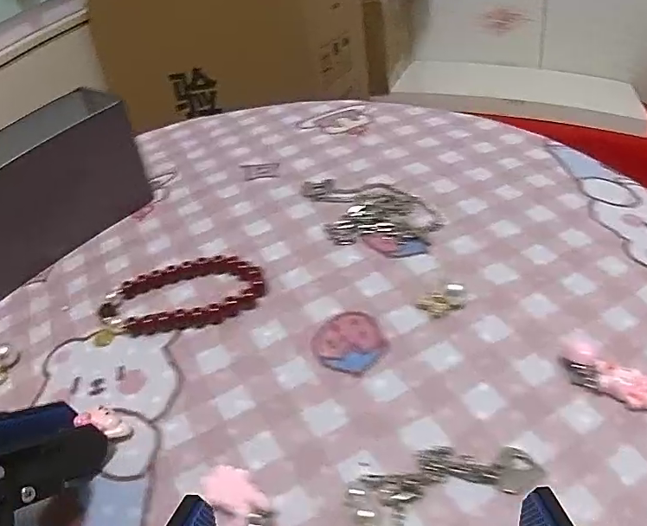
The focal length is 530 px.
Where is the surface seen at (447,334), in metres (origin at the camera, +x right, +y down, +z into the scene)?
(0.046, 0.026, 0.193)

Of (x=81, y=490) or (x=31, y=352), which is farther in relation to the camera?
(x=31, y=352)

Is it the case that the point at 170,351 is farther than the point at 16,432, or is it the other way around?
the point at 170,351

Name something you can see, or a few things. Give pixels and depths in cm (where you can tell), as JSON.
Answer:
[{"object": "pearl-and-silver chain", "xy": [415, 489]}, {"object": "pink star charm", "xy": [233, 499], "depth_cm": 14.4}]

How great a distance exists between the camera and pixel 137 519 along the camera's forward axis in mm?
149

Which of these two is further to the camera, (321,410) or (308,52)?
(308,52)

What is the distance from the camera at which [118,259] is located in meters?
0.268

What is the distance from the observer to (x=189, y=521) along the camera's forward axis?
0.320 ft

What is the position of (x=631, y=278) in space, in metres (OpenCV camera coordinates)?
(0.132, 0.001, 0.205)

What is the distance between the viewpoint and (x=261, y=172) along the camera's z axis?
316 millimetres

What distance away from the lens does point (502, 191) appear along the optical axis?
26.6 cm

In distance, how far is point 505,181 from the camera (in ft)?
0.903

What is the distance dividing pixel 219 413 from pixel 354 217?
123 mm

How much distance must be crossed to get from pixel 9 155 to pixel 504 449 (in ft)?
1.136

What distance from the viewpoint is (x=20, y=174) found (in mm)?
249

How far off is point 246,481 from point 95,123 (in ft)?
0.702

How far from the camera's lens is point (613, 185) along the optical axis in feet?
0.866

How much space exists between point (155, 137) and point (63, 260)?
153 mm
